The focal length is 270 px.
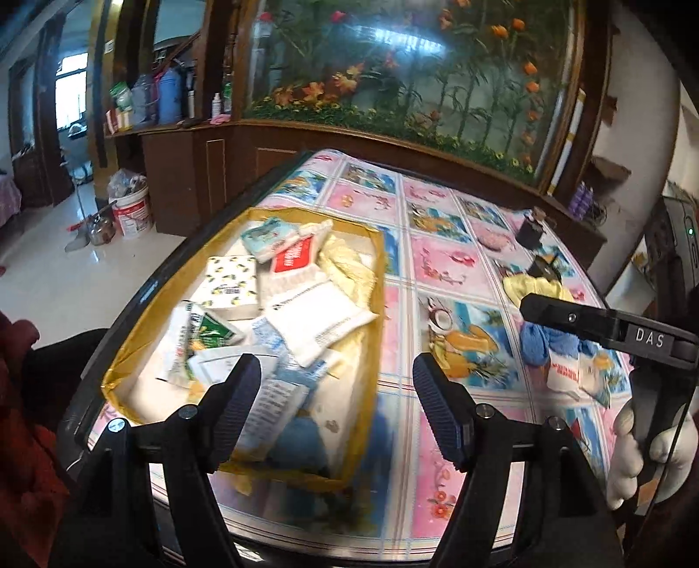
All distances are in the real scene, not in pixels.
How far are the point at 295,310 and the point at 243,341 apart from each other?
0.058 metres

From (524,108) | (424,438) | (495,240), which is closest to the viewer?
(424,438)

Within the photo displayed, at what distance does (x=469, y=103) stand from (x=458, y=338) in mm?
1428

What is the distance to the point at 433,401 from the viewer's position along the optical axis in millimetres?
88

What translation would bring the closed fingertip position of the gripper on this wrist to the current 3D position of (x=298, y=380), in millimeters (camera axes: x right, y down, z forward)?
(-25, 28, 43)

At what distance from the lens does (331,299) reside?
23.1 cm

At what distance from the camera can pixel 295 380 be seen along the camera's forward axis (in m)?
0.172

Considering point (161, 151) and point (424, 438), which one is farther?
point (161, 151)

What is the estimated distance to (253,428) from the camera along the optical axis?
0.477 ft

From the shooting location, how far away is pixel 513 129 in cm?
108.9

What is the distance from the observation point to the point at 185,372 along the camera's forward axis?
0.576 ft

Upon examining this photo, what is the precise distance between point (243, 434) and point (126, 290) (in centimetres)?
152.8

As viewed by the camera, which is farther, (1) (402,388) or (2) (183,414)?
(1) (402,388)

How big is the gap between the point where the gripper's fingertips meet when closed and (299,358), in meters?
0.078

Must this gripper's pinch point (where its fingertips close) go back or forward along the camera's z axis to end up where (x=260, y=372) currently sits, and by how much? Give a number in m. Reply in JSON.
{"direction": "back", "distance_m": 0.021}

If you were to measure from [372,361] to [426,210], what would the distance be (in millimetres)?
426

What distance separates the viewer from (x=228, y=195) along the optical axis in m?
1.508

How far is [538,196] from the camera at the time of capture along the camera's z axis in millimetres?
1181

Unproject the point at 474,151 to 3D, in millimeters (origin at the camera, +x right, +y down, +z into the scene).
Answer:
(764, -749, 1213)

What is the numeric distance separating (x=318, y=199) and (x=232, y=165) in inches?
47.97

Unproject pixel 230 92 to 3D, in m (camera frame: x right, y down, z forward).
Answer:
(-0.576, -1.064, 1.109)

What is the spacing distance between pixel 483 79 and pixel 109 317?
233.8 centimetres

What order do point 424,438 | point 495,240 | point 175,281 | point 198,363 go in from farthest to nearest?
point 495,240
point 175,281
point 424,438
point 198,363

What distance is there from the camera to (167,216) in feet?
4.884

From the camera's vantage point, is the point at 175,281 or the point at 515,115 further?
the point at 515,115

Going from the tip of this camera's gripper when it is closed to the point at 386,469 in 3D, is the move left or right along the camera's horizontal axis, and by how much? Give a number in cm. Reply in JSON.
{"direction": "right", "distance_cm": 3.9}

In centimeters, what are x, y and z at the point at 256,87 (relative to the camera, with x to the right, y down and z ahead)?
(-44.5, -110.8, 115.0)
